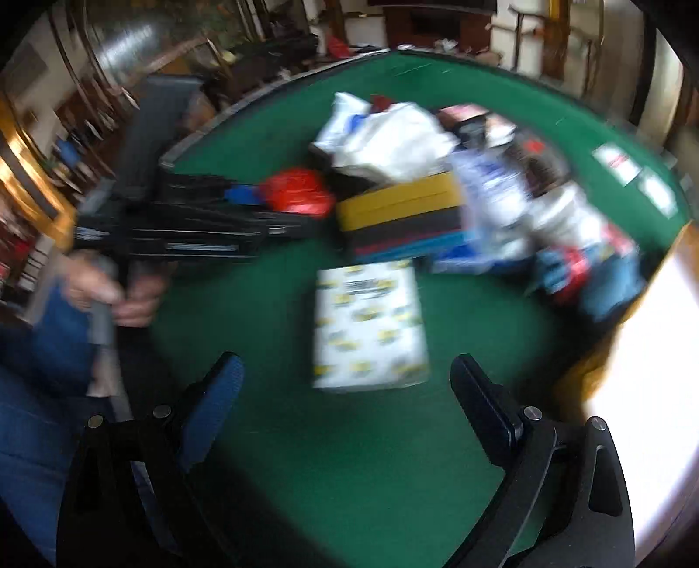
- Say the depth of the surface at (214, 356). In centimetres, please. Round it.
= 18
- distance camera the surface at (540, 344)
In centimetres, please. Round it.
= 14
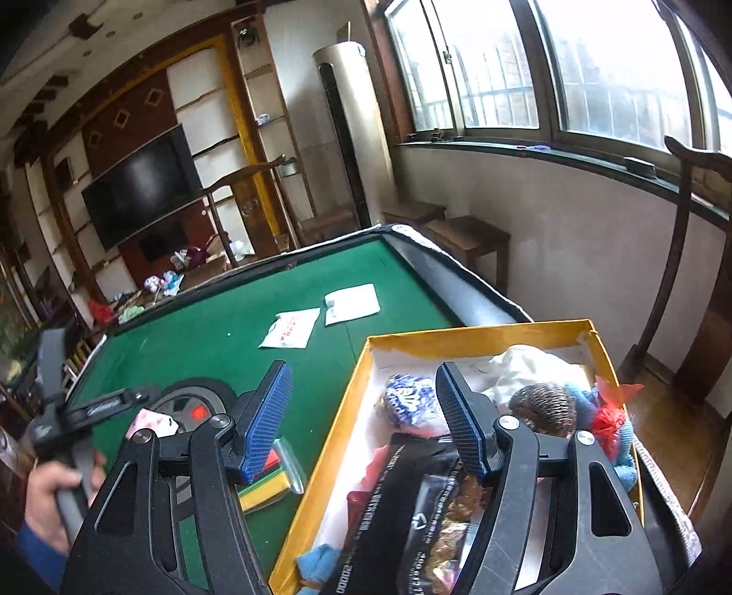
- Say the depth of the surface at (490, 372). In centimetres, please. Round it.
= 22
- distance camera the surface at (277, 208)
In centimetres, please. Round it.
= 206
